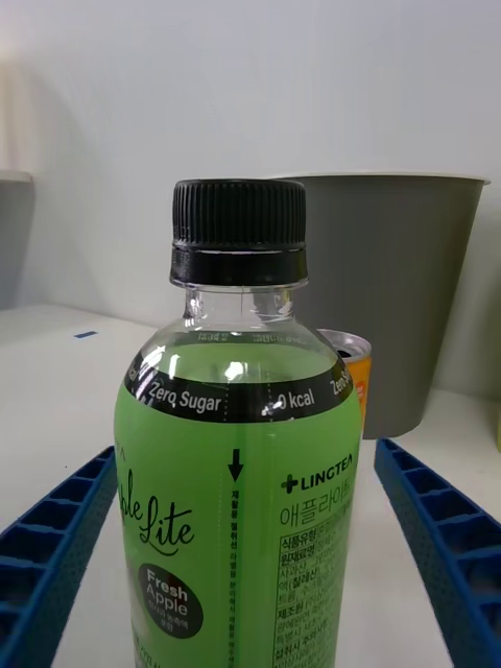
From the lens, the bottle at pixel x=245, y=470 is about 94 millimeters away.
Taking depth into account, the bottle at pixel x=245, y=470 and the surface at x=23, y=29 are 882 millimeters apart.
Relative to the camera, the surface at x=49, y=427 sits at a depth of 388 millimeters.
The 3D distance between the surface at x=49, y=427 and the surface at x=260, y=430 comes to 358 millimeters.
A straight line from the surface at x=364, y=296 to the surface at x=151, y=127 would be 444 millimeters long.
